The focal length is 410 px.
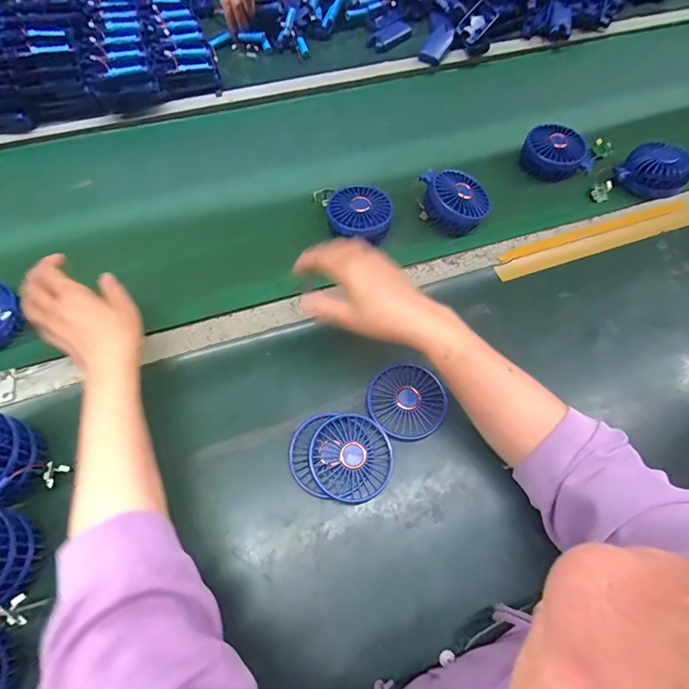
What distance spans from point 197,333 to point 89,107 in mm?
437

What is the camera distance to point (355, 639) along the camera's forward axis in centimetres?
37.7

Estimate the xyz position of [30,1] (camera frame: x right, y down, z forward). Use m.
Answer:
(-0.500, -0.547, 0.660)

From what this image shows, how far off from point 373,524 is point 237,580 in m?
0.14

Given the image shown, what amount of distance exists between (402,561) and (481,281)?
351 millimetres

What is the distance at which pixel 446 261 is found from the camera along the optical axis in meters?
0.55

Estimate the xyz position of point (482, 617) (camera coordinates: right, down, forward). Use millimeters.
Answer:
(129, 255, 388)

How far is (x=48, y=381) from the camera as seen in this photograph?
46.2 cm

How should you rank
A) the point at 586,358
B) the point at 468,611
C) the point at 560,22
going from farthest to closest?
the point at 560,22 → the point at 586,358 → the point at 468,611

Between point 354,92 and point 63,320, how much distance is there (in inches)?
23.41

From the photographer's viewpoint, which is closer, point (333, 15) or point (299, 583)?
point (299, 583)

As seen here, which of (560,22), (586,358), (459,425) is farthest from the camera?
(560,22)

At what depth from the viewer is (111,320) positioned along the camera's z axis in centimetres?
40.5

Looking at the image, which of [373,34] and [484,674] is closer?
[484,674]

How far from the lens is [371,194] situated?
1.819 ft

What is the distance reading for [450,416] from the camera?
455 mm

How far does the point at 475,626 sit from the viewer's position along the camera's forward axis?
384mm

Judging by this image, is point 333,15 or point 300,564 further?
point 333,15

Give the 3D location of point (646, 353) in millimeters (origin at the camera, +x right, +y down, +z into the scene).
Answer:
(387, 12, 531)

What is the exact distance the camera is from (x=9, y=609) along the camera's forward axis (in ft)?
1.11

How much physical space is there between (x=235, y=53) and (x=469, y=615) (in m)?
0.89

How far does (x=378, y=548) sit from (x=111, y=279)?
392mm

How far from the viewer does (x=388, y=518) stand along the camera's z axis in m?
0.42
